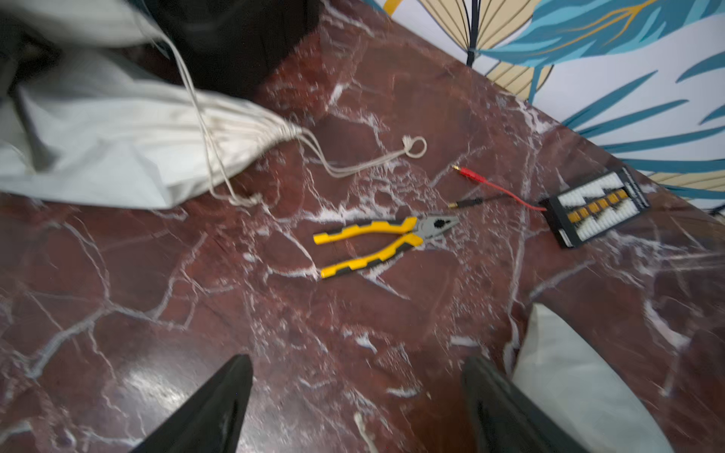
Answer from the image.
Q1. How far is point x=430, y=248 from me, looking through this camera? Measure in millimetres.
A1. I'd estimate 316 mm.

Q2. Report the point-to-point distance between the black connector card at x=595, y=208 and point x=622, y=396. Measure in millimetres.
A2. That's roughly 212 mm.

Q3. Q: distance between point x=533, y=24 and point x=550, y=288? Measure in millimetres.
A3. My estimate is 317 mm.

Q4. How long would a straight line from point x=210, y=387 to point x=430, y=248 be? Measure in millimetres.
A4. It comes to 277 mm.

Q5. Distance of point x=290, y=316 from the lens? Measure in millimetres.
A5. Roughly 278 mm.

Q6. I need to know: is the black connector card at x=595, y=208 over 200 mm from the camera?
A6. Yep

